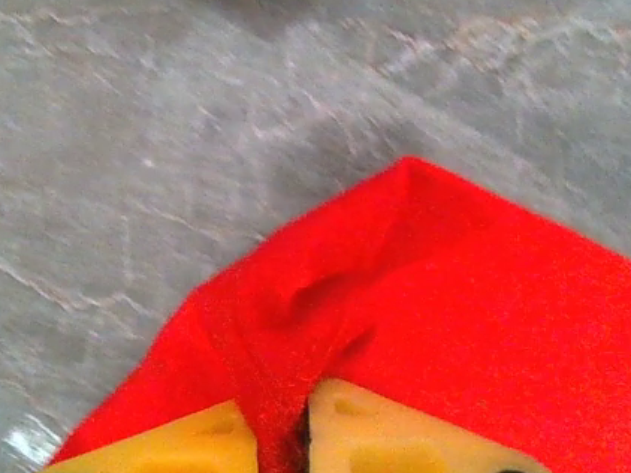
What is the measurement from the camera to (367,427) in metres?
0.077

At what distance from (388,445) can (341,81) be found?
0.216 feet

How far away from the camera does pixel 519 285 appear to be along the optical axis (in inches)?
4.43

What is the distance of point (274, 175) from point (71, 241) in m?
0.044

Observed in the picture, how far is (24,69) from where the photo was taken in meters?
0.113

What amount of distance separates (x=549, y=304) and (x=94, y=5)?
10.4 centimetres

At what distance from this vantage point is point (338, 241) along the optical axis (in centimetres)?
11.0

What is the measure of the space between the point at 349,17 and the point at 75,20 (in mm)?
54

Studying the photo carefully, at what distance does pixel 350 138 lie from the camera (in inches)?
4.39

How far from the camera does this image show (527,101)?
0.358 feet

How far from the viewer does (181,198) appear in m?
0.114

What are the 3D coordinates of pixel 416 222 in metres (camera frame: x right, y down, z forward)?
(0.019, -0.003, 0.112)

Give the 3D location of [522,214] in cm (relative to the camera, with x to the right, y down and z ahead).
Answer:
(3.8, -0.4, 11.1)

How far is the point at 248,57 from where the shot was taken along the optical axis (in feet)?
0.363

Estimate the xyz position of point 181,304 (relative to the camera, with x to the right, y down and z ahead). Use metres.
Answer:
(-0.027, 0.013, 0.116)

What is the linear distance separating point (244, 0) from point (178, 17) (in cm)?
1.3

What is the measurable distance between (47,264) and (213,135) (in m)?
0.043

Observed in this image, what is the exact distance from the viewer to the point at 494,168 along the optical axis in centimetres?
11.1
